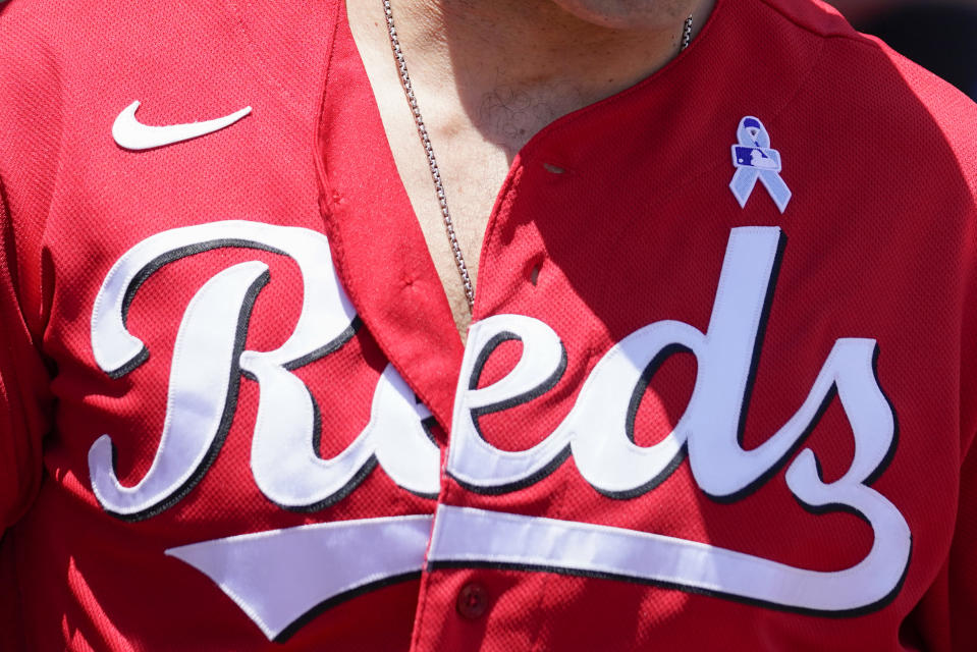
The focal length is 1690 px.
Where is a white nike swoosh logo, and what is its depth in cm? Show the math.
Pixel: (166, 132)
Endpoints: (112, 133), (250, 112)
Apparent size = √((250 - 112)² + (133 - 112)²) = 140 px
True size ≈ 5.8 cm
Depth = focal length × true size / apparent size = 1690 × 5.8 / 140 = 70.0 cm
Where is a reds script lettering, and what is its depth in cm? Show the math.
Pixel: (474, 453)
Endpoints: (101, 368), (877, 472)
Apparent size = √((877 - 101)² + (472 - 368)²) = 783 px
True size ≈ 31.5 cm
Depth = focal length × true size / apparent size = 1690 × 31.5 / 783 = 68.0 cm
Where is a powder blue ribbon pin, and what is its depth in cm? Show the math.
Pixel: (757, 164)
Endpoints: (745, 117), (781, 212)
Apparent size = √((781 - 745)² + (212 - 117)²) = 102 px
True size ≈ 4.4 cm
Depth = focal length × true size / apparent size = 1690 × 4.4 / 102 = 72.9 cm
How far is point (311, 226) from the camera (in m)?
0.695
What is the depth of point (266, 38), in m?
0.737
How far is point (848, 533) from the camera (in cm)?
69.9
